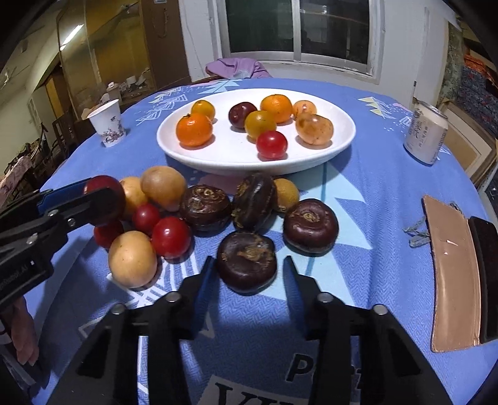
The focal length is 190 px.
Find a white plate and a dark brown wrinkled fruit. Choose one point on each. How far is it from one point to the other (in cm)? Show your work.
White plate: at (230, 155), depth ~ 20.7 cm
Dark brown wrinkled fruit: at (310, 225), depth ~ 12.6 cm
Difference in the image plane ~ 9.6 cm
Depth difference = 20.7 - 12.6 = 8.1 cm
Straight-line distance = sqrt(difference in the image plane**2 + depth difference**2) = sqrt(9.6**2 + 8.1**2) = 12.6 cm
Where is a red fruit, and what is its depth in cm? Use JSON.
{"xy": [171, 236], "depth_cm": 12.5}
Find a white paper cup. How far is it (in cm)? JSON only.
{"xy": [106, 118], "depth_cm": 25.2}
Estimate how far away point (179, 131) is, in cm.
20.1
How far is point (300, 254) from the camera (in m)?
0.14
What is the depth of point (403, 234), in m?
0.13
